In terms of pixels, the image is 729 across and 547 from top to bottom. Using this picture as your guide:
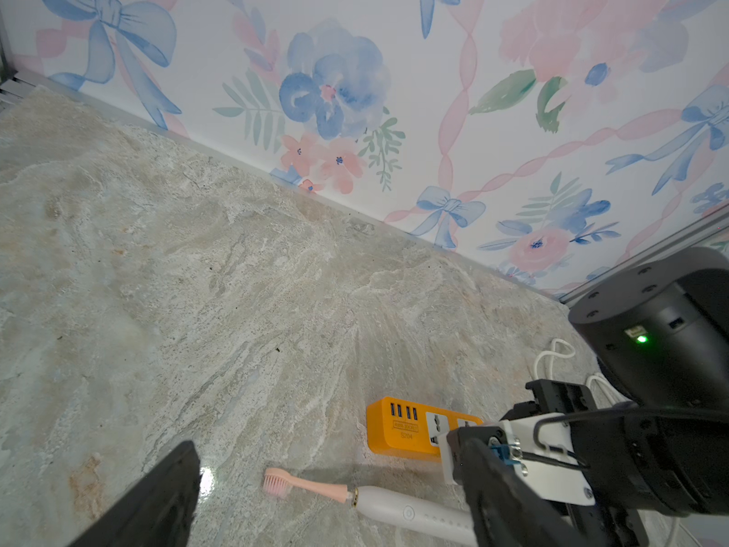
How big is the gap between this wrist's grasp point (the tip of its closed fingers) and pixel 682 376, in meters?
0.18

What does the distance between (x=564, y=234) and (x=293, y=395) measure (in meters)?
0.67

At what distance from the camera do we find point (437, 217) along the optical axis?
0.63 m

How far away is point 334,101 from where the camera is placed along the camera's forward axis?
1.457 feet

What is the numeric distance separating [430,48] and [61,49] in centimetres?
46.8

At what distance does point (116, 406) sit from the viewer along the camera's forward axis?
0.743 ft

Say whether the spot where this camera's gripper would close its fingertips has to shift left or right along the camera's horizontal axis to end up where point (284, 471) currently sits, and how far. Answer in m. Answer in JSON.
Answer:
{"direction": "left", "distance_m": 0.064}

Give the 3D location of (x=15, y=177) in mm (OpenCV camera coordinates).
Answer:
(-350, -91, 271)

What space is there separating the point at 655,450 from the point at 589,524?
6.2cm

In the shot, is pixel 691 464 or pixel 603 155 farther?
pixel 603 155

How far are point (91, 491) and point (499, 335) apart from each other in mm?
603

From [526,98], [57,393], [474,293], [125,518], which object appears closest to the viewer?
[125,518]

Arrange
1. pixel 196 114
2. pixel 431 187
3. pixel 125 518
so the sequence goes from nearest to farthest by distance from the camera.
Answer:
pixel 125 518 < pixel 196 114 < pixel 431 187

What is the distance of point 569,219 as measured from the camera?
0.68 m

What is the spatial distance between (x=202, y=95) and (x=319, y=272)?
284mm

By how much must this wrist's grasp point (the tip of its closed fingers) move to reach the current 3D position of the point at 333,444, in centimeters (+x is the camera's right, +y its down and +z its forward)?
(-2.4, 11.4, 21.8)

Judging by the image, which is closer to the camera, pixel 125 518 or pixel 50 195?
pixel 125 518

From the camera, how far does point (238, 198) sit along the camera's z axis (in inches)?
16.53

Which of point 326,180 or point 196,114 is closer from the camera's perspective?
point 196,114

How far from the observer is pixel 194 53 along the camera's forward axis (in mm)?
374

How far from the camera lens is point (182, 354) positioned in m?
0.28

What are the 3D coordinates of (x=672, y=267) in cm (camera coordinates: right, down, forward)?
(16.3, -0.3, 18.3)

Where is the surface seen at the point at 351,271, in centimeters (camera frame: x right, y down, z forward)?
(-2.2, -0.1, 47.0)

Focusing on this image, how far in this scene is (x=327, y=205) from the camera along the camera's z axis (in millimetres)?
525

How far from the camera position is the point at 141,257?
0.30m

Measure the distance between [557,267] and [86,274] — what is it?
0.90m

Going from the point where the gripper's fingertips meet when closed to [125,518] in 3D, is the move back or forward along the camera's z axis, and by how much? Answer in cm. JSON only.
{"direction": "back", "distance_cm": 3.6}
